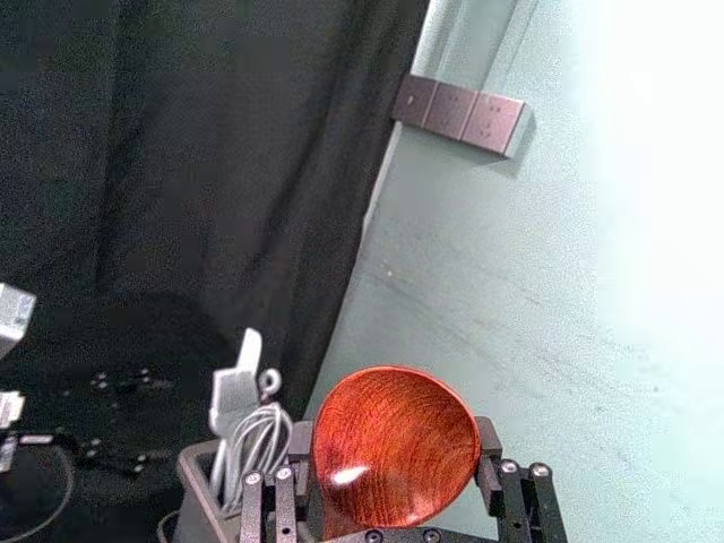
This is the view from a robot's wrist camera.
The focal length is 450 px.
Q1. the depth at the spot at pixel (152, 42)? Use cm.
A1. It's 66.5 centimetres away.

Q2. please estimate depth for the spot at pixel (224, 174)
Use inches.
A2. Approximately 32.1 inches.

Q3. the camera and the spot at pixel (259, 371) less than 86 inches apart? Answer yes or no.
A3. Yes.

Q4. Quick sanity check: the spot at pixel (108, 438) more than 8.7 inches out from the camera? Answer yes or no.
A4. Yes.

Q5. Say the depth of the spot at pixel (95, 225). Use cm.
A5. It's about 72.8 centimetres away.

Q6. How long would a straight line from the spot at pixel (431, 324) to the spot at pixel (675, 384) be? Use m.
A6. Straight line: 0.398 metres.

